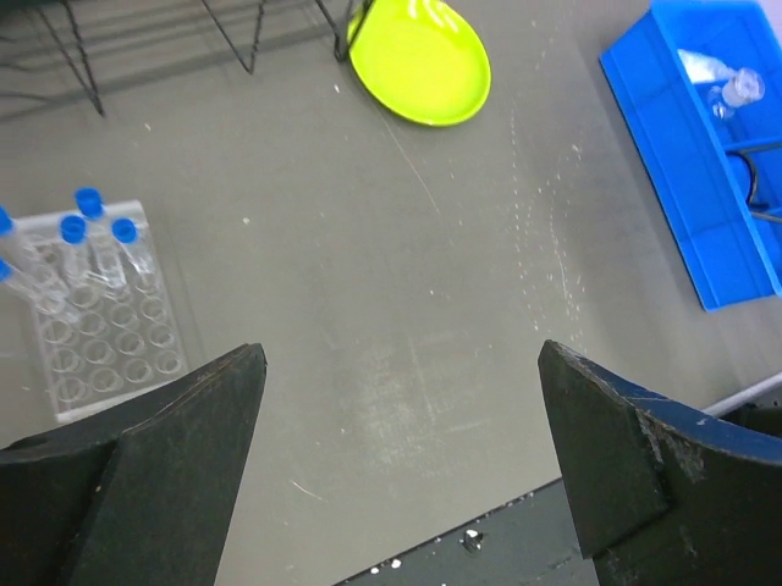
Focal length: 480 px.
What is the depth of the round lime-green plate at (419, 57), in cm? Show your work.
Physical span ~ 13.9 cm
Edge pixels: (360, 30), (489, 90)
Span in the image = sqrt((489 - 360)**2 + (90 - 30)**2) = 142 px
Depth = focal length * physical span / span in the image = 480 * 13.9 / 142 = 47.0 cm
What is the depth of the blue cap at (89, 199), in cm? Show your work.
Physical span ~ 1.8 cm
Edge pixels: (89, 187), (89, 219)
Span in the image = 219 - 187 = 32 px
Depth = focal length * physical span / span in the image = 480 * 1.8 / 32 = 27.0 cm
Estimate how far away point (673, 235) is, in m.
0.551
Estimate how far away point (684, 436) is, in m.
0.075
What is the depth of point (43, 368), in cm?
31.6
